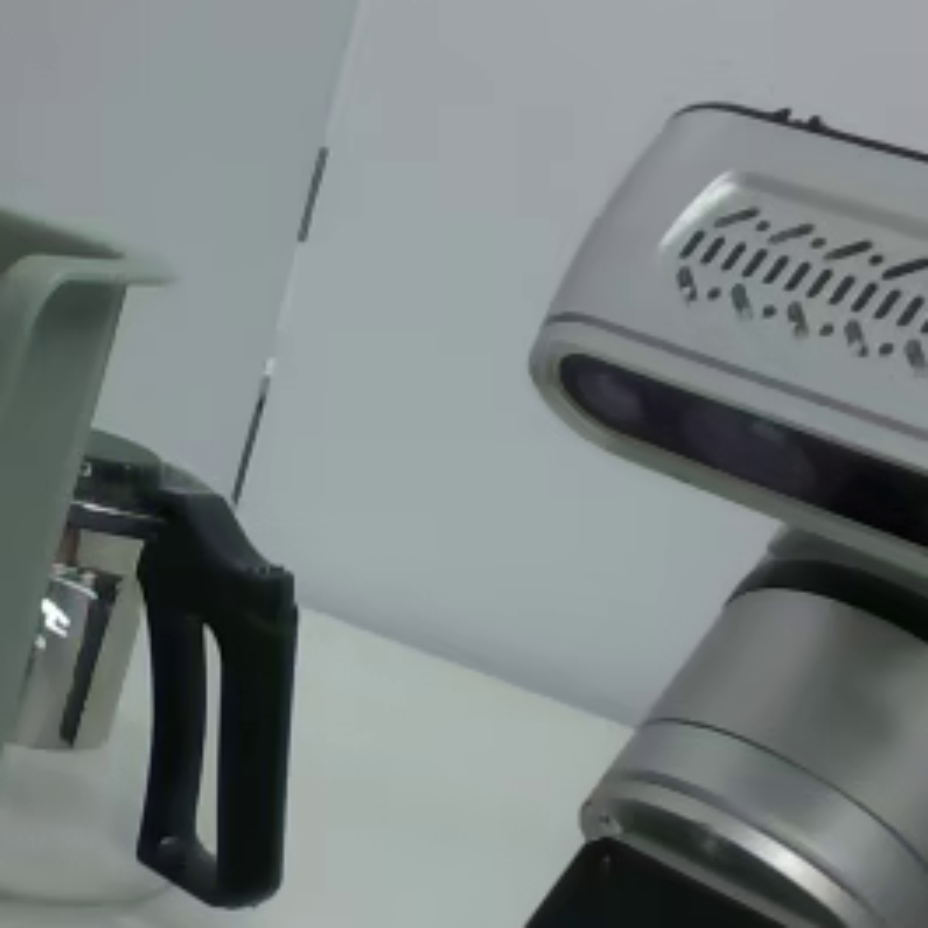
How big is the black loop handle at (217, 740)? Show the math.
Real span: about 11.0 cm
Edges: (217, 495), (217, 905)
Apparent span = 905 - 495 = 410 px
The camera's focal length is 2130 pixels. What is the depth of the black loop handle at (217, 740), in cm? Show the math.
Distance from the camera = focal length * real span / apparent span = 2130 * 11.0 / 410 = 57.1 cm
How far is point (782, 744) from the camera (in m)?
0.310
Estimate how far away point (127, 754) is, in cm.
67.4
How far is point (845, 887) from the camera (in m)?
0.298
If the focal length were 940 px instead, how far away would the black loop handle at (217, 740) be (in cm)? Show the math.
Distance from the camera = focal length * real span / apparent span = 940 * 11.0 / 410 = 25.2 cm
